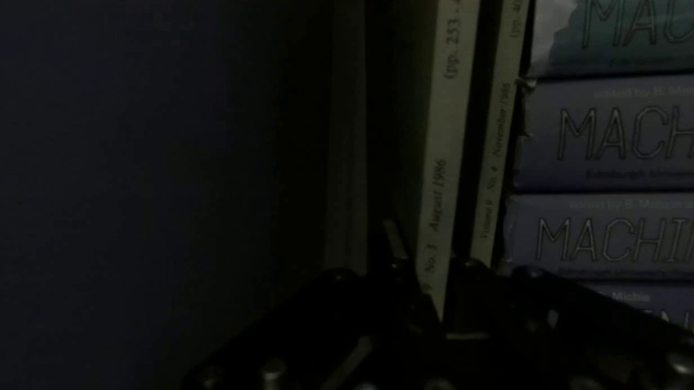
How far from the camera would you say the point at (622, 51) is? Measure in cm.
~14.0 centimeters
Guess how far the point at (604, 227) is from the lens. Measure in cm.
~15.9 centimeters
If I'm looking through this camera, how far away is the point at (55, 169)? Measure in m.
~0.170 meters
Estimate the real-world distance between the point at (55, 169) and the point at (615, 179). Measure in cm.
~23.6 centimeters
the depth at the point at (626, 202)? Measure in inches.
~6.1 inches
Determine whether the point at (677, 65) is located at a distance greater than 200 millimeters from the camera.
No
